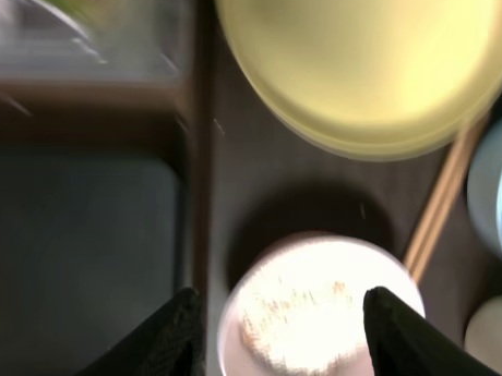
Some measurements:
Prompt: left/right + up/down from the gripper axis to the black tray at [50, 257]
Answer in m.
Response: 0.140 meters to the left, then 0.065 meters down

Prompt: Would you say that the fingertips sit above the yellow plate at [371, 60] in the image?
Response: No

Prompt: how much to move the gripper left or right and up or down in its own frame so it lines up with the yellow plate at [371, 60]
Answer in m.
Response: 0.057 meters to the right, then 0.042 meters up

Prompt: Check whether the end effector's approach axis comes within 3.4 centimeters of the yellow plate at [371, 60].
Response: No

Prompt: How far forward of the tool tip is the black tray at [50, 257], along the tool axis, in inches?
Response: 4.0 inches

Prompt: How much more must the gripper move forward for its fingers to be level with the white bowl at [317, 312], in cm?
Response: 10.8 centimeters

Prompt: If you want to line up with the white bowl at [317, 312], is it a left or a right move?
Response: Right

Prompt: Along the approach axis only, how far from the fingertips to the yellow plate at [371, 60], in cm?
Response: 16.3 centimeters

